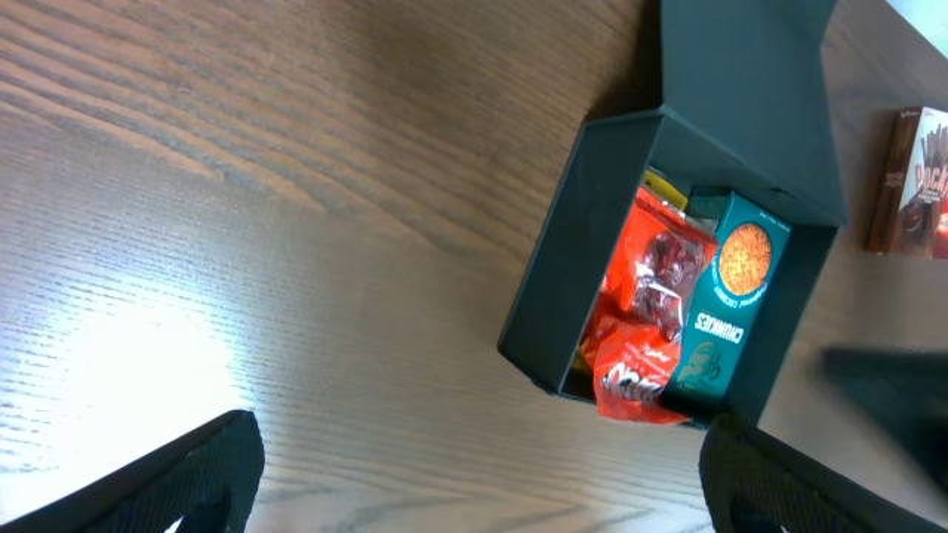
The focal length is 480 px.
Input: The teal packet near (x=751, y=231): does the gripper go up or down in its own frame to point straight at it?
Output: Down
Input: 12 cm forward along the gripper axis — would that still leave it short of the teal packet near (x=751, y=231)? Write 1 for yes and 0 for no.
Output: 1
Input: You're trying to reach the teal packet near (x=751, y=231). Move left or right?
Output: Right
